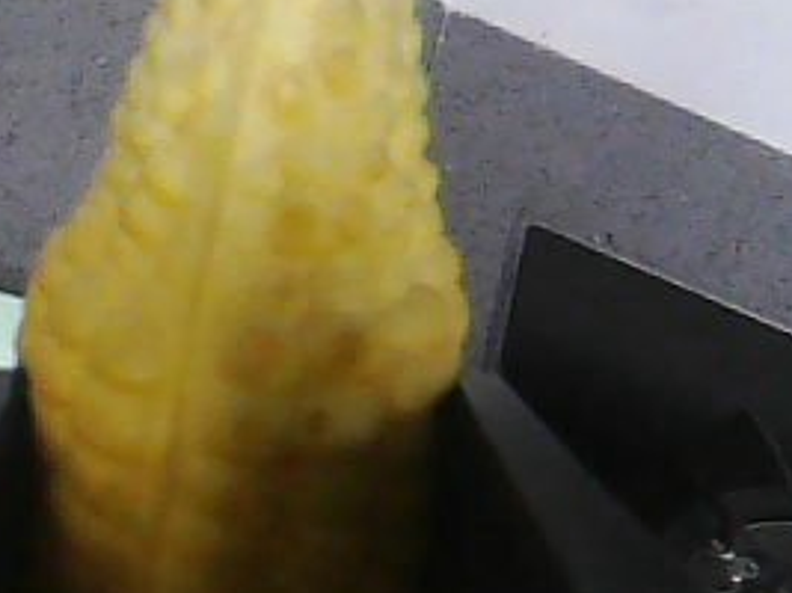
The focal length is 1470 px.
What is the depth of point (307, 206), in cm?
10.0
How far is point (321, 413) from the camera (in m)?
0.101
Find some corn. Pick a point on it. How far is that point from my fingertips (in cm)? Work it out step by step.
Where the fingertips would meet: at (239, 473), depth ≈ 12.0 cm
Corn: at (247, 309), depth ≈ 10.0 cm
Ahead = object depth − fingertip depth = 10.0 − 12.0 = -2.0 cm
Right of the fingertips ≈ 0.1 cm
Down from the fingertips ≈ -1.6 cm
Straight-line distance = √(ahead² + right² + down²) = √((-2.0)² + 0.1² + (-1.6)²) = 2.6 cm
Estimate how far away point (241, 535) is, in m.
0.101
